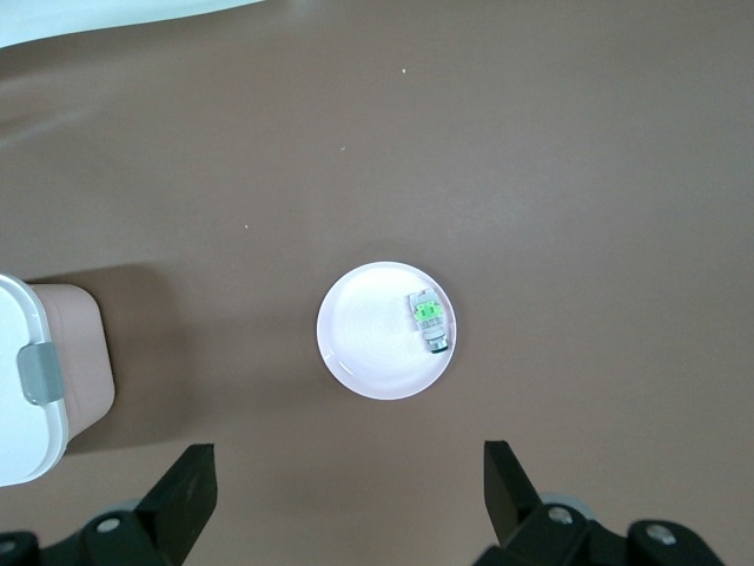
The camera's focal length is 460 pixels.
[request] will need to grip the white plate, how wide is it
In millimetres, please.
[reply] 183
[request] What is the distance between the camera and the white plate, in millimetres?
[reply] 617
